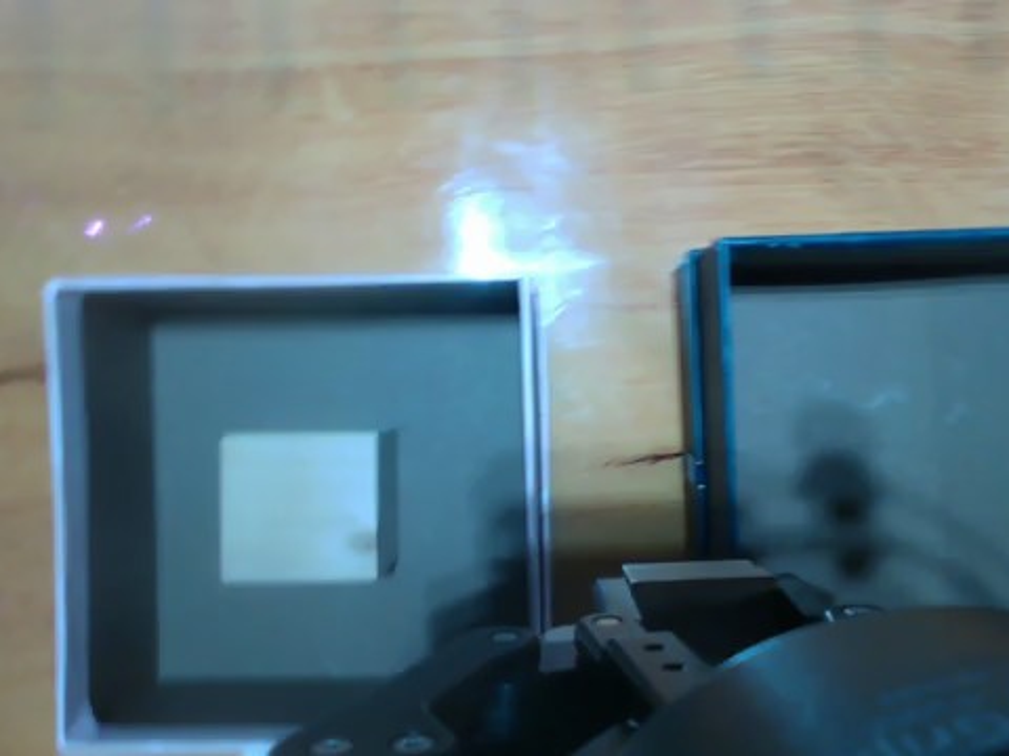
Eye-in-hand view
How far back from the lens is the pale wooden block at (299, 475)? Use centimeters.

Its depth is about 30.6 centimeters.

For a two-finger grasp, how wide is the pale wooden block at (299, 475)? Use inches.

Close to 2.0 inches.

